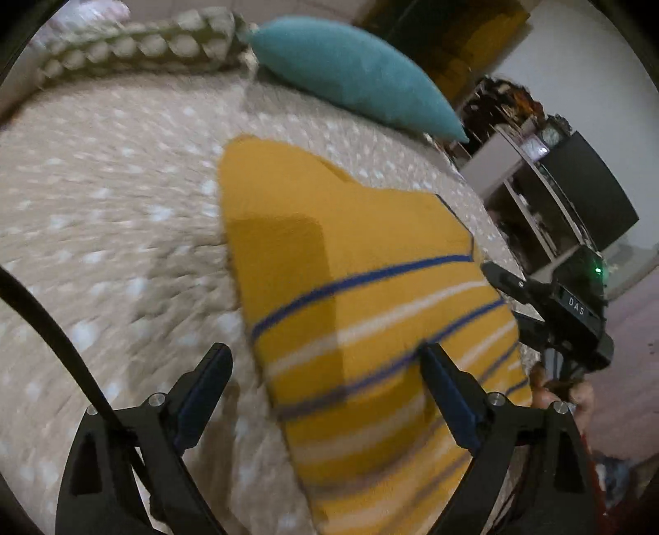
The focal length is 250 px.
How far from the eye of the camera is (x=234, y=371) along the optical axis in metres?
0.127

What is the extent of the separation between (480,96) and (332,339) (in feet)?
9.201

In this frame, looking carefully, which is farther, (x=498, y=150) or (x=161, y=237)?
(x=498, y=150)

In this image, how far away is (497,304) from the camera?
152 millimetres

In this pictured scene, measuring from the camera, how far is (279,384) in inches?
4.38

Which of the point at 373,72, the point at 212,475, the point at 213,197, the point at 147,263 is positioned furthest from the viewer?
the point at 373,72

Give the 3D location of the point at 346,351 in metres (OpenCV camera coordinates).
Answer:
(0.008, 0.032, 0.105)

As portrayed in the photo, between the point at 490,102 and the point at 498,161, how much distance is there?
0.827 meters

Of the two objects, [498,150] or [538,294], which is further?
[498,150]

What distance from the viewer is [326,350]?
4.18 inches

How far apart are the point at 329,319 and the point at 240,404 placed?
0.230 ft

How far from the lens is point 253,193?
0.144m

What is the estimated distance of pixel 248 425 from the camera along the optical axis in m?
0.115

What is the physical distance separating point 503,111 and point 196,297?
258.5 cm

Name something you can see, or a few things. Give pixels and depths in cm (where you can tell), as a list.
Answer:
- folded yellow sweater [363, 288]: 11.8 cm
- beige dotted bedspread [107, 230]
- green dotted bolster [136, 45]
- dark screen [584, 193]
- teal pillow [354, 74]: 29.8 cm

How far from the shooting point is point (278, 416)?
0.406 feet

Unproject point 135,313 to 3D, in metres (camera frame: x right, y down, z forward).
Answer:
(-0.111, 0.022, 0.115)

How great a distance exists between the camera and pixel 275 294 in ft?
0.401
